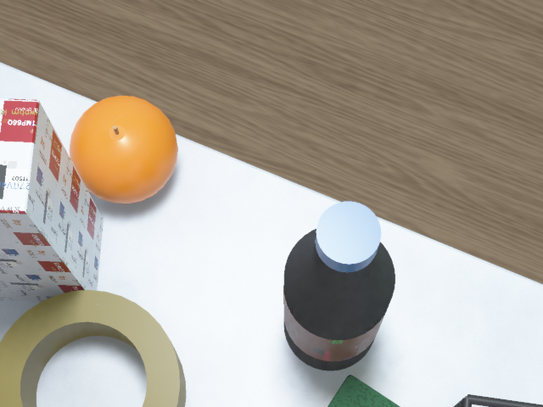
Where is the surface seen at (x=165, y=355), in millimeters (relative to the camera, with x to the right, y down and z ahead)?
(-64, 92, 711)

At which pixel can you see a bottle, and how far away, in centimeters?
(337, 288), 58.9 centimeters

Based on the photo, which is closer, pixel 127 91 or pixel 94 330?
pixel 94 330

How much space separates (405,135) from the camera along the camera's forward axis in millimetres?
1772

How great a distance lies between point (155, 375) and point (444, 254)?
0.21 m

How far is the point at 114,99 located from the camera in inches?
29.68

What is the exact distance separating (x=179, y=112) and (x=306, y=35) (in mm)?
231

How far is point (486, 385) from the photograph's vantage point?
75.4cm

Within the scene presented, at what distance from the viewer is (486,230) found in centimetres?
172.9

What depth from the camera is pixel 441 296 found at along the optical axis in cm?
77.1

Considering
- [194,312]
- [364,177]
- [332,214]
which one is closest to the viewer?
[332,214]

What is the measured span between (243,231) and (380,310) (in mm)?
182

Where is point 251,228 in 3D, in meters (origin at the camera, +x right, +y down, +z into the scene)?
(-0.013, 0.017, 0.785)

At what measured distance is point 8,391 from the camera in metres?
0.71

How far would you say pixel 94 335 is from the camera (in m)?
0.76

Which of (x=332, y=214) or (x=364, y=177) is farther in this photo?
(x=364, y=177)

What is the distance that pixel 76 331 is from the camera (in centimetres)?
74.2

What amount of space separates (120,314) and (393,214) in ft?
3.46
